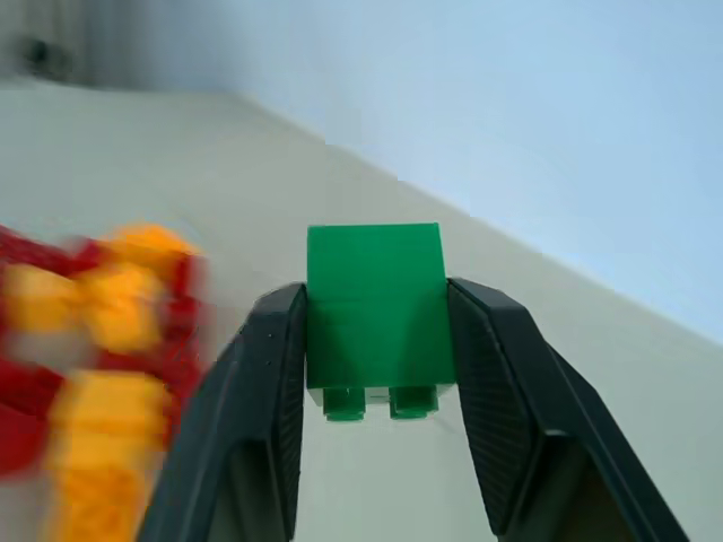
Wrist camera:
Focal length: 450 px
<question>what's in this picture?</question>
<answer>a dark two-fingered gripper is holding a green block above a pale surface, with blurry red and orange objects off to the left.</answer>
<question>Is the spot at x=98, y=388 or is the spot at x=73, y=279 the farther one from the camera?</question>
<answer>the spot at x=73, y=279</answer>
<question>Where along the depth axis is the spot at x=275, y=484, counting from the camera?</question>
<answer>about 6.1 cm</answer>
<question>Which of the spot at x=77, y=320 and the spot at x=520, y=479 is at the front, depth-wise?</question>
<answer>the spot at x=520, y=479</answer>
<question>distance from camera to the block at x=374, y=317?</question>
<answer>about 9.4 cm</answer>
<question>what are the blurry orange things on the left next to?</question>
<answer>some blurry red things</answer>
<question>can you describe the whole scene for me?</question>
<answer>two dark gripper fingers are pinching a green block with small studs on its underside, in the middle of the view. on the left there's an out-of-focus cluster of red and yellow-orange objects. the background is a plain pale grey surface with a light bluish area at the upper right.</answer>
